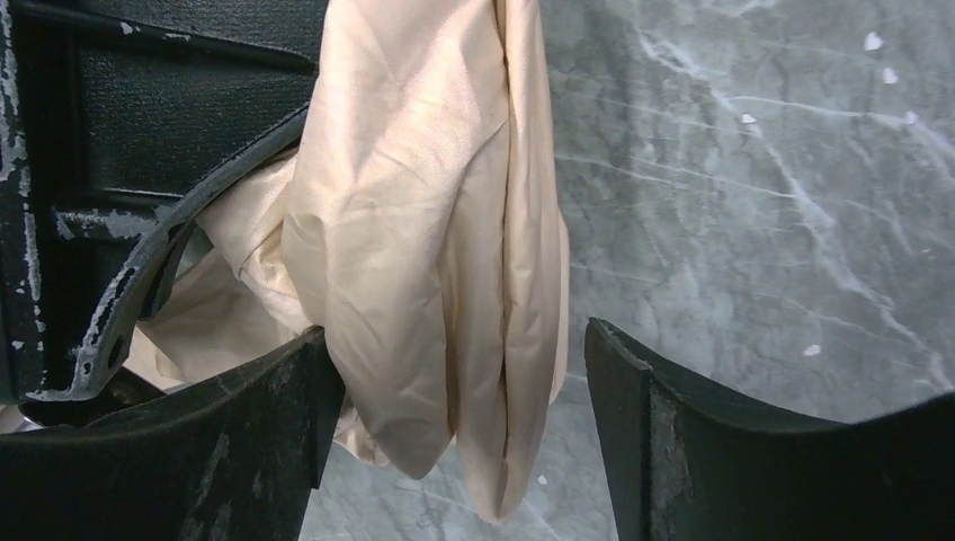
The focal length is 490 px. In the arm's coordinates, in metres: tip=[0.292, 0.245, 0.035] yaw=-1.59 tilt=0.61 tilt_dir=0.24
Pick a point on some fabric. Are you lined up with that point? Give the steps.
Fabric: at (389, 236)
Going straight down, the gripper lands at: (467, 329)
Offset right in the image ≈ -0.009 m
Offset up in the image ≈ 0.037 m
Image right, in the arm's axes = (cos(yaw), sin(yaw)) = (cos(-1.59), sin(-1.59)) = (-0.019, -1.000)
Image up, in the arm's axes = (-sin(yaw), cos(yaw)) = (1.000, -0.019)
Move = offset right * image right + offset up * image up = -0.009 * (-0.019, -1.000) + 0.037 * (1.000, -0.019) = (0.037, 0.008) m
New position = tip + move = (0.292, 0.245) + (0.037, 0.008) = (0.329, 0.253) m
Length of the move = sqrt(0.037^2 + 0.008^2) = 0.038 m
Lined up (within 0.02 m)? 0.038 >= 0.02, so no
